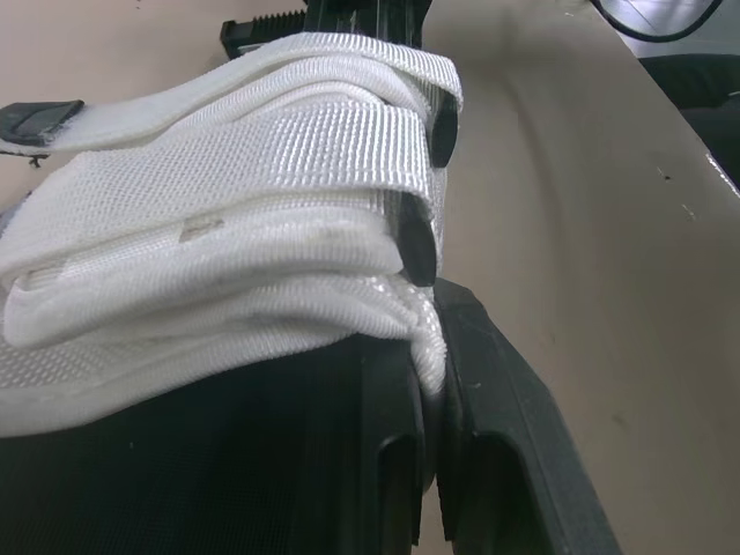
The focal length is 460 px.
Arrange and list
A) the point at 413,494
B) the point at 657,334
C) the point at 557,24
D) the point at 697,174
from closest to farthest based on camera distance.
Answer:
the point at 413,494 < the point at 657,334 < the point at 697,174 < the point at 557,24

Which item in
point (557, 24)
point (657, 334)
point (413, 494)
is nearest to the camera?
point (413, 494)

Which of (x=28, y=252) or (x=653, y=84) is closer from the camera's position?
(x=28, y=252)

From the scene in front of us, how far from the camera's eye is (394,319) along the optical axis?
0.065 metres

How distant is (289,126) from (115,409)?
0.052 meters

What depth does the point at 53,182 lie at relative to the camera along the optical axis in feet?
0.272

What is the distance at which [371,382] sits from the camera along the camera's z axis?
0.197ft

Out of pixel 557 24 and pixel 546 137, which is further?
pixel 557 24

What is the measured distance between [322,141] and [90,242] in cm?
3.8

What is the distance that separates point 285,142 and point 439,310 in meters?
0.036

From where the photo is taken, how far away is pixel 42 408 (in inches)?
2.84

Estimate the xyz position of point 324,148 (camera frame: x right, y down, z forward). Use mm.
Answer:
(-7, -18, 67)

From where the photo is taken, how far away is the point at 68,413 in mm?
72

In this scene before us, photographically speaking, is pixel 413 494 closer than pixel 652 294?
Yes

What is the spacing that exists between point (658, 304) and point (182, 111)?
151 mm

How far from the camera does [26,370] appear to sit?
0.072 m

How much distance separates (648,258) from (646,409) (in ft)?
0.202

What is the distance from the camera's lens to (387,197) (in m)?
0.067

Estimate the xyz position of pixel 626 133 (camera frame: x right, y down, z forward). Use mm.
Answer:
(119, -66, 214)

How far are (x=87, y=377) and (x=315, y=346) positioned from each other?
0.038 meters

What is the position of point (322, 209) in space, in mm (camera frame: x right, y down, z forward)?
(-7, -9, 62)

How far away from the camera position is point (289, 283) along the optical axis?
0.205ft

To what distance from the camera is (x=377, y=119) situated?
0.074 metres
